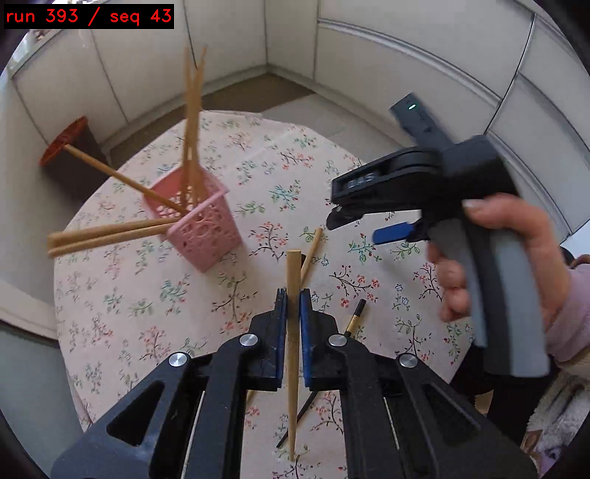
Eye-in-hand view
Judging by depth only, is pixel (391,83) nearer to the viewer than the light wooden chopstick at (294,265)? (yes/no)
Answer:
no
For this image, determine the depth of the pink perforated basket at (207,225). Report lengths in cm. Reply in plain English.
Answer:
21.3 cm, roughly.
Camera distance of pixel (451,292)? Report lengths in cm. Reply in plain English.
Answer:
Its depth is about 11.9 cm.
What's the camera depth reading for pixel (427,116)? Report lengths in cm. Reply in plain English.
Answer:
12.5 cm from the camera.
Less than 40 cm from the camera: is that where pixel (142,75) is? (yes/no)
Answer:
no
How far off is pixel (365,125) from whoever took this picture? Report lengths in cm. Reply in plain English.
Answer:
The depth is 83.2 cm.
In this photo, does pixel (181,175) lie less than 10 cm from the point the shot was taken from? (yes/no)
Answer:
no
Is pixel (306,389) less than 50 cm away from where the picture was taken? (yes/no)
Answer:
yes
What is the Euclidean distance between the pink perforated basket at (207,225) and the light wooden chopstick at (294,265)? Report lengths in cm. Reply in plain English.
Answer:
They're about 13.5 cm apart.
